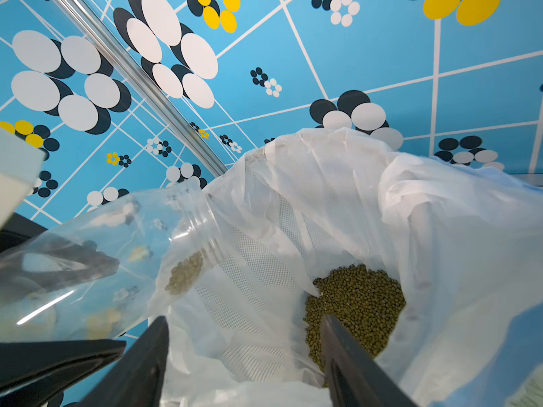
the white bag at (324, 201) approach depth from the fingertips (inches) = 6.8
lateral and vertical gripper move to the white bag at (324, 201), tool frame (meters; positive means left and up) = [-0.097, -0.032]
